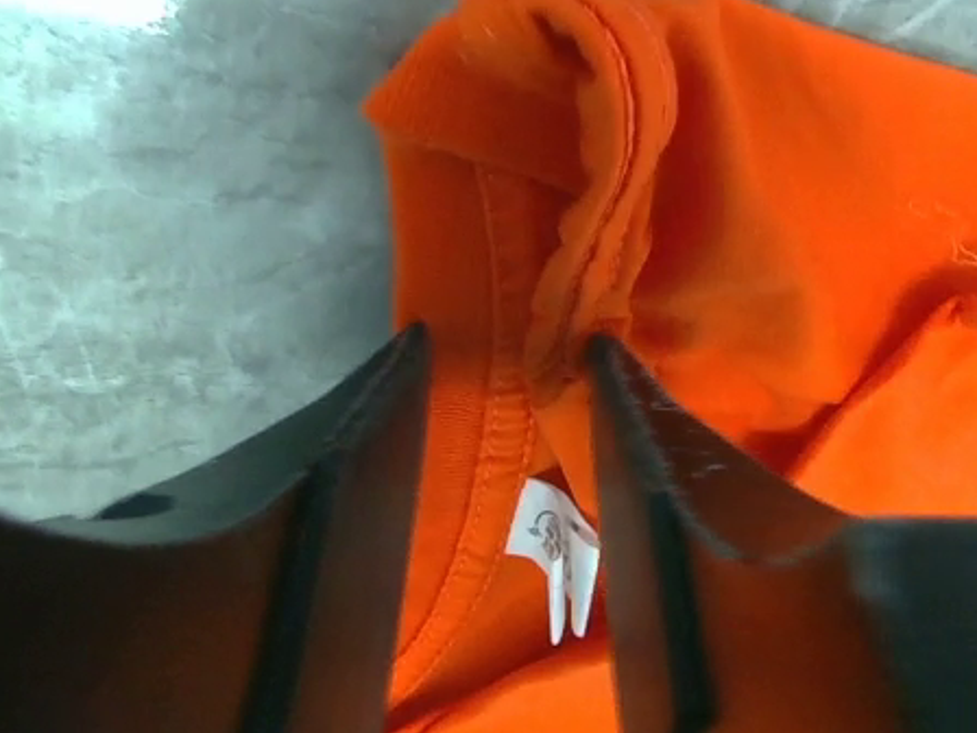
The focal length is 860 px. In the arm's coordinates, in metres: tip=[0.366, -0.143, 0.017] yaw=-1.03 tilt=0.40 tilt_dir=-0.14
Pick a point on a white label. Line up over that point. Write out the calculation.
White label: pixel (552, 533)
Where the gripper would land: (508, 351)
Offset right in the image ~ 0.008 m
Offset up in the image ~ -0.047 m
Image right, in the arm's axes = (cos(yaw), sin(yaw)) = (cos(-1.03), sin(-1.03)) = (0.515, -0.857)
Image up, in the arm's axes = (-sin(yaw), cos(yaw)) = (0.857, 0.515)
Move = offset right * image right + offset up * image up = 0.008 * (0.515, -0.857) + (-0.047) * (0.857, 0.515) = (-0.036, -0.031) m
Target = tip + move = (0.366, -0.143) + (-0.036, -0.031) = (0.330, -0.174) m
Length of the move = sqrt((-0.036)**2 + (-0.031)**2) = 0.048 m
Lined up before the move (within 0.02 m)? 0.048 >= 0.02, so no
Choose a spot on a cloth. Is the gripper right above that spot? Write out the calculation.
Cloth: pixel (921, 286)
Where the gripper would land: (508, 351)
Offset right in the image ~ 0.079 m
Offset up in the image ~ 0.004 m
Image right, in the arm's axes = (cos(yaw), sin(yaw)) = (cos(-1.03), sin(-1.03)) = (0.515, -0.857)
Image up, in the arm's axes = (-sin(yaw), cos(yaw)) = (0.857, 0.515)
Move = offset right * image right + offset up * image up = 0.079 * (0.515, -0.857) + 0.004 * (0.857, 0.515) = (0.044, -0.066) m
Target = tip + move = (0.366, -0.143) + (0.044, -0.066) = (0.410, -0.209) m
Length of the move = sqrt(0.044**2 + (-0.066)**2) = 0.079 m
Lined up (within 0.02 m)? 0.079 >= 0.02, so no
